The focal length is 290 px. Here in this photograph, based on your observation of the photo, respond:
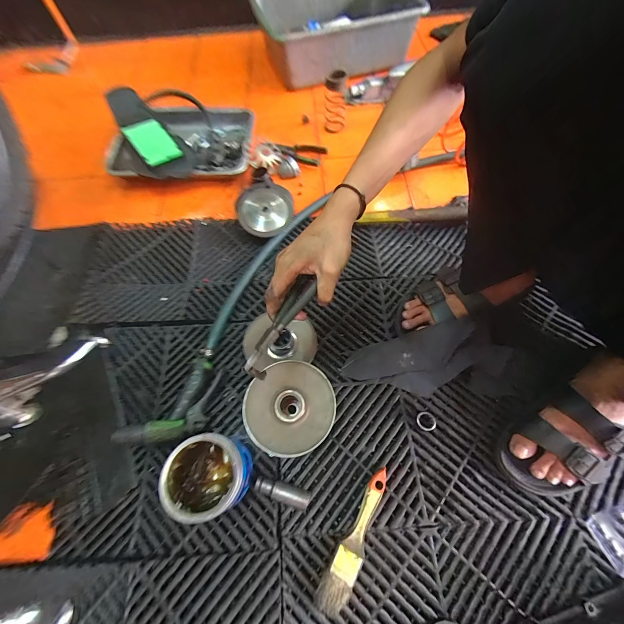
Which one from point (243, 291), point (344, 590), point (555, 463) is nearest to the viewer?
point (344, 590)

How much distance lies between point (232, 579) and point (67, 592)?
21.5cm

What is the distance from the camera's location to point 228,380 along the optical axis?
50.5cm

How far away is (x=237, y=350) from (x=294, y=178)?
1.453 feet

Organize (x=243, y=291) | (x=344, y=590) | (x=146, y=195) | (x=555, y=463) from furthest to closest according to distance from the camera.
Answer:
(x=146, y=195), (x=243, y=291), (x=555, y=463), (x=344, y=590)

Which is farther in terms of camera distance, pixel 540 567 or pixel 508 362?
pixel 508 362

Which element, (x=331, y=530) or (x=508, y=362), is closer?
(x=331, y=530)

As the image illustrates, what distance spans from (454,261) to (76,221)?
2.862ft

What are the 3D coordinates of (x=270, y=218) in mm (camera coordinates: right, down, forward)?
(-87, -199, 608)

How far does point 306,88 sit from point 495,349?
86.8 centimetres

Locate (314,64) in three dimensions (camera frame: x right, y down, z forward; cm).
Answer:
(0.6, -69.3, 80.1)

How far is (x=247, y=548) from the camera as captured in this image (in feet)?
1.291

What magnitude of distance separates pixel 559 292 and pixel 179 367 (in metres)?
0.689

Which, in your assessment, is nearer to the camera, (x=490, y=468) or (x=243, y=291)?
(x=490, y=468)

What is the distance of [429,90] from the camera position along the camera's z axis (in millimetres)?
343

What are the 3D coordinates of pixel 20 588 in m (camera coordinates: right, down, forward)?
(-0.382, 0.363, 0.376)

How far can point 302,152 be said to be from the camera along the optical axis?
0.725 metres

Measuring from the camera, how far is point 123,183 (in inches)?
27.92

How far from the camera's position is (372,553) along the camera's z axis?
1.275 ft

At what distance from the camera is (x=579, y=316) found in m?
0.493

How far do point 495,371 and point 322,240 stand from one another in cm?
37.3

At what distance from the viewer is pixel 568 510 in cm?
40.1

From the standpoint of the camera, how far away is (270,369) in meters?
0.423
